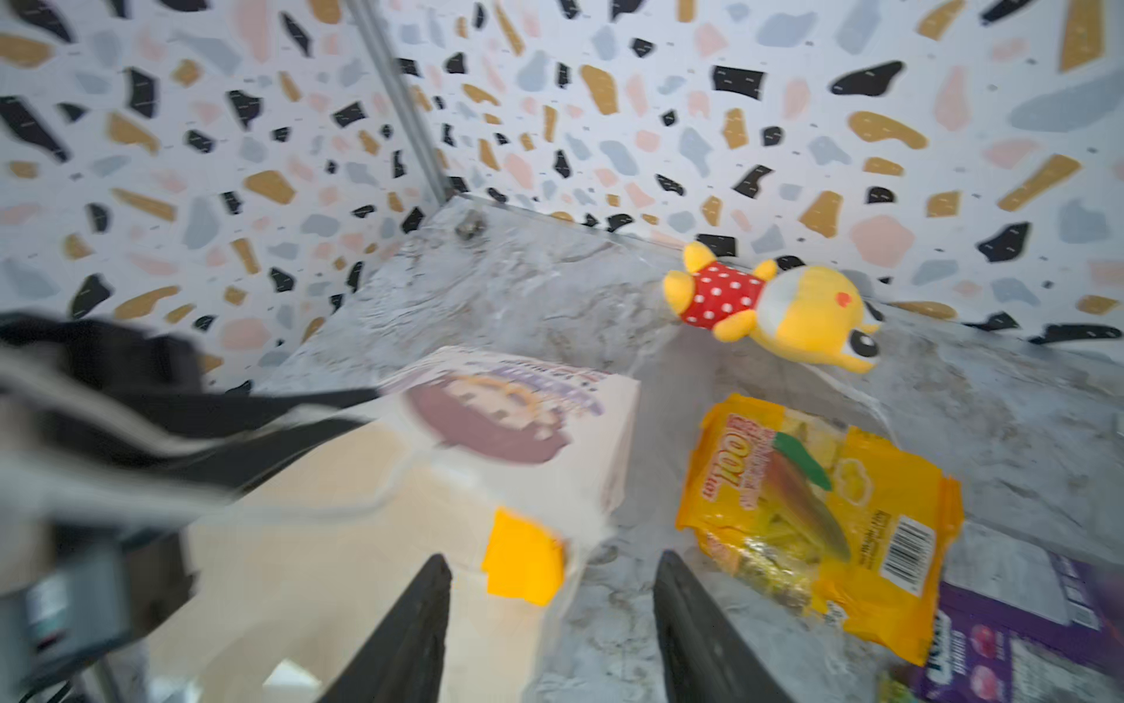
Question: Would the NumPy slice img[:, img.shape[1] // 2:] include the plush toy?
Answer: Yes.

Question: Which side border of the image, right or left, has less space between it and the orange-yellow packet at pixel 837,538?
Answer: Right.

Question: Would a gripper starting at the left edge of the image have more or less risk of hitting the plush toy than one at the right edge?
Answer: Less.

